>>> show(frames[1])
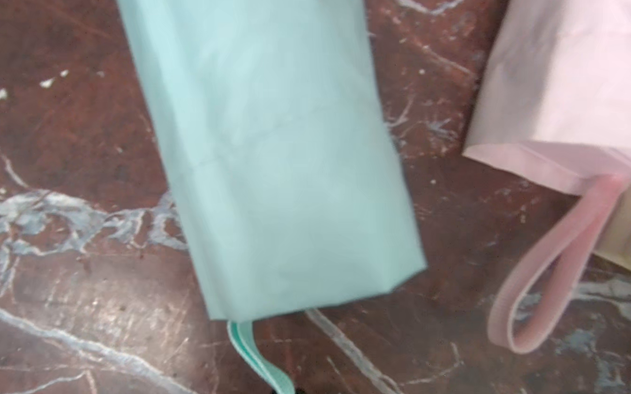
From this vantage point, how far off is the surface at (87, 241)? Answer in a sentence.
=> The surface at (87, 241) sits about 0.102 m away.
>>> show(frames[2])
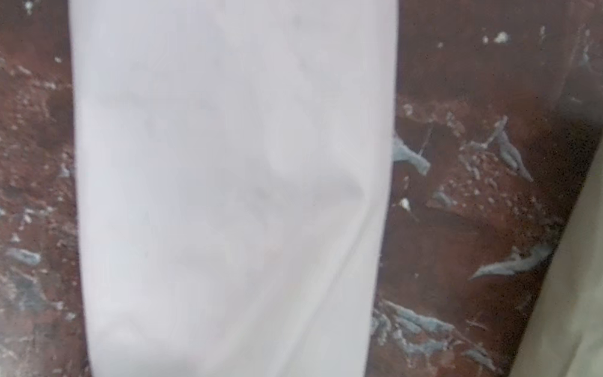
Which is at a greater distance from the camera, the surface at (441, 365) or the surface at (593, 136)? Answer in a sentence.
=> The surface at (593, 136) is farther.
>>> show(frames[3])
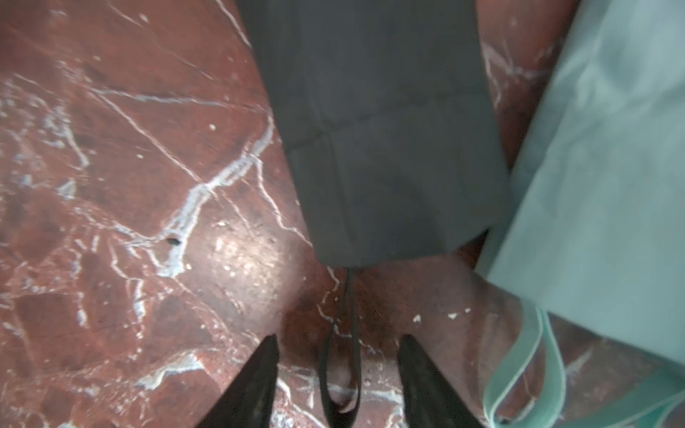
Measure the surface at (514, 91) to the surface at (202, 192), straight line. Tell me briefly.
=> About 0.130 m, straight-line.
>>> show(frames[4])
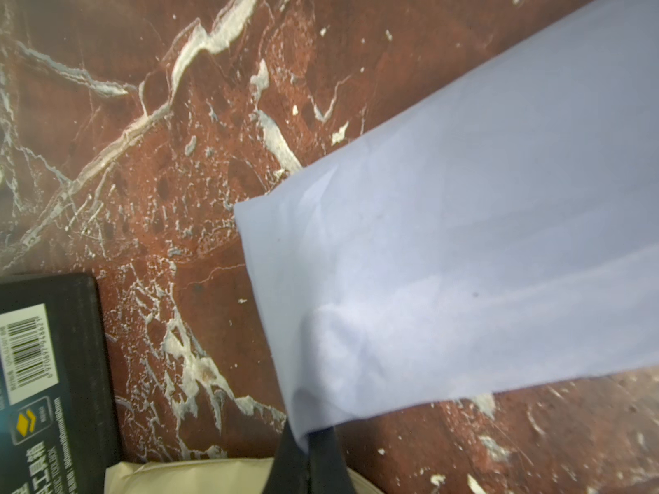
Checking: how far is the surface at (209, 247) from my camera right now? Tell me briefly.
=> Somewhere near 0.135 m.
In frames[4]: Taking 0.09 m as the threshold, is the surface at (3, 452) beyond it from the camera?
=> yes
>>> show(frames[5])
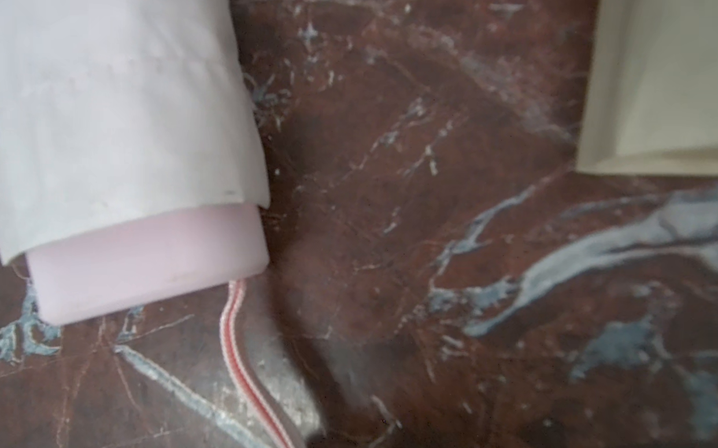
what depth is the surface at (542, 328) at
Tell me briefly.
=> Roughly 0.086 m.
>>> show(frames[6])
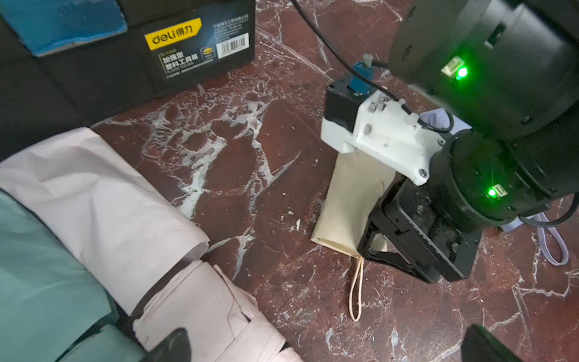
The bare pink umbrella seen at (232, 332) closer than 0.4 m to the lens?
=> yes
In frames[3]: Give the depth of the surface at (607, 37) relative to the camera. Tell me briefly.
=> Around 0.070 m.
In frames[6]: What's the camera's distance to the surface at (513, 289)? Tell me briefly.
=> Somewhere near 0.281 m.
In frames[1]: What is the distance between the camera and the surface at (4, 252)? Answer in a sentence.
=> The surface at (4, 252) sits about 0.098 m away.
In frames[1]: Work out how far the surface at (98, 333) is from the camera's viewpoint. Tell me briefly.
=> Somewhere near 0.101 m.
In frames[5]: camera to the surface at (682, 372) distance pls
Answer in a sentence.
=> The depth is 0.082 m.
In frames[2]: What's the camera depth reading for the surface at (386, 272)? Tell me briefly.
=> Depth: 0.133 m.
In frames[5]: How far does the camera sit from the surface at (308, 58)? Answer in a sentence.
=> That's 0.099 m.
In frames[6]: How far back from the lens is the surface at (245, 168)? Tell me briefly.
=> Depth: 0.318 m.
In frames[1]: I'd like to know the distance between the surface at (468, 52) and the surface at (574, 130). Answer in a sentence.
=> My estimate is 0.051 m.
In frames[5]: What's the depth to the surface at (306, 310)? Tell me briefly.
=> Looks like 0.096 m.
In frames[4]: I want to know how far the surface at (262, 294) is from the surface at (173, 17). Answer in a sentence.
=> That's roughly 0.133 m.
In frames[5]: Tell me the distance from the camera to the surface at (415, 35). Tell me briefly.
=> Around 0.095 m.
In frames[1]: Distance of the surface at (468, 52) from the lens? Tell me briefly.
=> Estimated at 0.130 m.
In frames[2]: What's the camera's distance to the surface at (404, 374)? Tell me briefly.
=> Roughly 0.136 m.
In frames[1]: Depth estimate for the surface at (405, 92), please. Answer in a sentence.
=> The surface at (405, 92) sits about 0.124 m away.
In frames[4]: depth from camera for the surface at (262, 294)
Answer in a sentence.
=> The surface at (262, 294) sits about 0.127 m away.
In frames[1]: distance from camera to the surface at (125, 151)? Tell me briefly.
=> About 0.107 m.
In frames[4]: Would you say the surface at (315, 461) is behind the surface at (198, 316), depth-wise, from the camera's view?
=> no
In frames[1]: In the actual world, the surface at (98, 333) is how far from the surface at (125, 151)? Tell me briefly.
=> Around 0.060 m.
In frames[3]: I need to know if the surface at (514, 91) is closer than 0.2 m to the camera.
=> yes
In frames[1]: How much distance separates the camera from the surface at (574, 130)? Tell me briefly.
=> Maybe 0.093 m.
